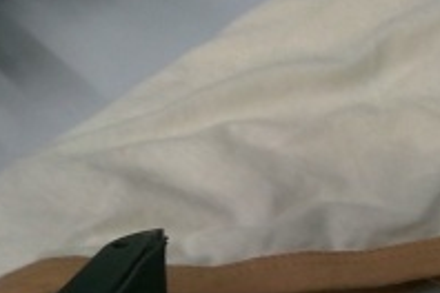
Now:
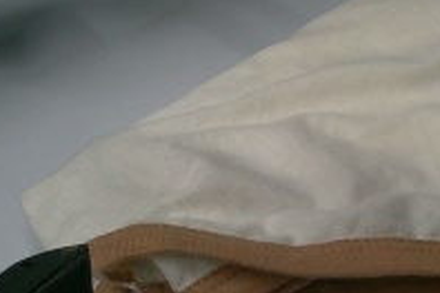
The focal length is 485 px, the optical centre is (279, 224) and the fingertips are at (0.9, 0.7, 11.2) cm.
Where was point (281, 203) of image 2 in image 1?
[199, 220]
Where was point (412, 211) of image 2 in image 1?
[329, 223]
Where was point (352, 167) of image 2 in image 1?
[271, 178]
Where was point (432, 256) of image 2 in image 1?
[347, 268]
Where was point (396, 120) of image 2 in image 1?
[318, 125]
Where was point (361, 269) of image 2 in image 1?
[276, 287]
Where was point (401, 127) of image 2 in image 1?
[323, 132]
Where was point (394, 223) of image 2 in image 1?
[311, 236]
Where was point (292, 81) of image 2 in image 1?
[214, 87]
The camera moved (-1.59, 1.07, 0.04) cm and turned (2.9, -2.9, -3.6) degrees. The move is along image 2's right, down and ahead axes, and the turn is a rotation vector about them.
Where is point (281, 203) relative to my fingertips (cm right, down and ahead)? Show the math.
Match in image 1: (199, 220)
Lens distortion: small
Without the rotation = (199, 220) rotated by (-2.9, 2.9, 3.6) degrees = (224, 240)
Shift in x = 224 - 281 = -57 px
Pixels from centre = 224 - 279 = -55 px
Depth = (focal length * move right - pixels from centre * move ahead) / shift = (485 * (-1.59) - (-55) * 0.04) / (-57) = (-771.15 - (-2.2)) / (-57) = -768.95 / (-57) = 13.5 cm
Right of the camera = (x - centre x) * depth / focal length = (281 - 279) * 13.5 / 485 = 0.1 cm
Down from the camera = (y - centre y) * depth / focal length = (203 - 224) * 13.5 / 485 = -0.6 cm
Offset = (right, down, depth) - fingertips = (0.1, -0.6, 13.5) - (0.9, 0.7, 11.2) = (-0.8, -1.3, 2.3) cm
If I closed now, would that point be between the fingertips? no
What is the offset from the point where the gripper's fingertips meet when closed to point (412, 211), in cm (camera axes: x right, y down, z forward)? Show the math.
Match in image 1: (329, 223)
Lens distortion: small
Without the rotation = (329, 223) rotated by (-2.9, 2.9, 3.6) degrees = (353, 252)
Shift in x = 353 - 412 = -59 px
Pixels from centre = 353 - 279 = 74 px
Depth = (focal length * move right - pixels from centre * move ahead) / shift = (485 * (-1.59) - 74 * 0.04) / (-59) = (-771.15 - 2.96) / (-59) = -774.11 / (-59) = 13.1 cm
Right of the camera = (x - centre x) * depth / focal length = (412 - 279) * 13.1 / 485 = 3.6 cm
Down from the camera = (y - centre y) * depth / focal length = (211 - 224) * 13.1 / 485 = -0.4 cm
Offset = (right, down, depth) - fingertips = (3.6, -0.4, 13.1) - (0.9, 0.7, 11.2) = (2.7, -1.1, 1.9) cm
If I closed now, would that point be between the fingertips? no
